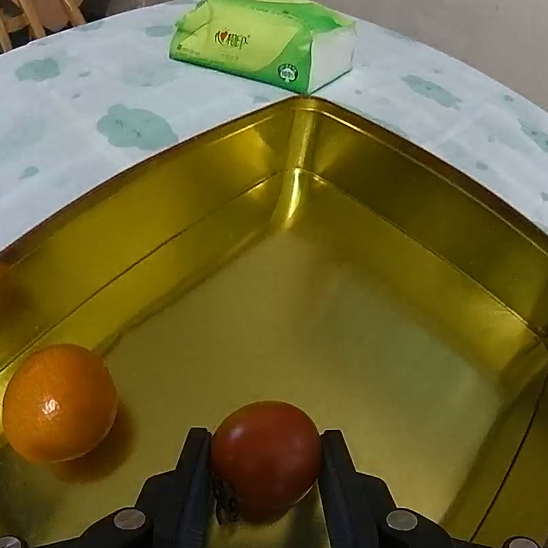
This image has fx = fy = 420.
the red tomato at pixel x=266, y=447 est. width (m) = 0.029
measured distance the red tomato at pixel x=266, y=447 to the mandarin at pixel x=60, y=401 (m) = 0.062
